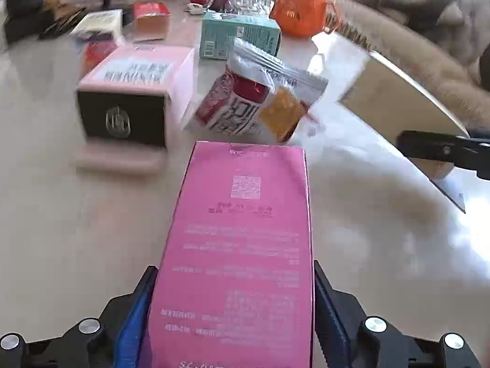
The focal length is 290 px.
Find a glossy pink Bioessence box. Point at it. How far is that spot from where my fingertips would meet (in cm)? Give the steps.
Where the fingertips would meet: at (230, 276), depth: about 13.1 cm
Glossy pink Bioessence box: at (225, 356), depth: about 8.1 cm
Forward = object depth - fingertip depth = 8.1 - 13.1 = -5.0 cm
Right of the fingertips: about -0.2 cm
Down from the fingertips: about 1.4 cm
Total distance = sqrt(forward^2 + right^2 + down^2) = sqrt((-5.0)^2 + (-0.2)^2 + 1.4^2) = 5.2 cm
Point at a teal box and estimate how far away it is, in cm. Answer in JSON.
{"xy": [220, 28], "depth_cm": 26.1}
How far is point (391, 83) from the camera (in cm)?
16.8
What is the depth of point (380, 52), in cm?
76.7
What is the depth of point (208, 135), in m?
0.20
